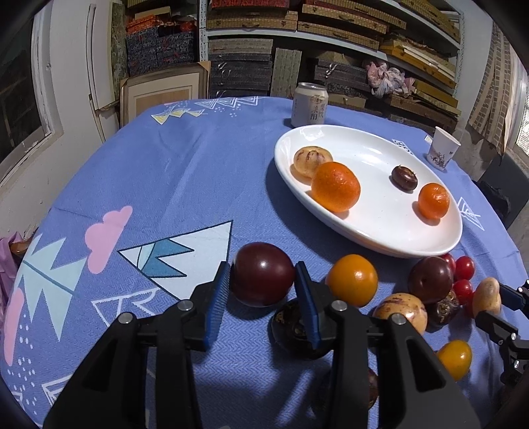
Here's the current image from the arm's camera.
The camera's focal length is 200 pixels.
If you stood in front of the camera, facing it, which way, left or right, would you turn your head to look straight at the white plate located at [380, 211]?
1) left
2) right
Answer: 1)
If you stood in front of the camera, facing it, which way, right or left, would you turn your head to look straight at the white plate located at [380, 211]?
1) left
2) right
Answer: 1)
